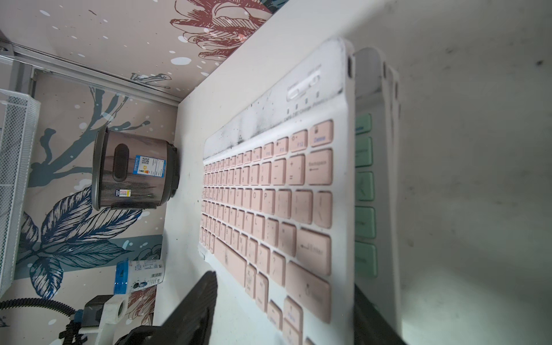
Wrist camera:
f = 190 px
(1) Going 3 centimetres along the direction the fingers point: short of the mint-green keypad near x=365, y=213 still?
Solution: Nope
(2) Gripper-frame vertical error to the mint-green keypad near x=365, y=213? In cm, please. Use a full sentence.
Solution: In the gripper's own frame, the vertical correction needed to align with the mint-green keypad near x=365, y=213 is 2.5 centimetres up.
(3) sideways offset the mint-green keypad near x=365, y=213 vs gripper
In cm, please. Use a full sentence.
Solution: The side offset from the fingertips to the mint-green keypad near x=365, y=213 works out to 4.6 centimetres to the right.
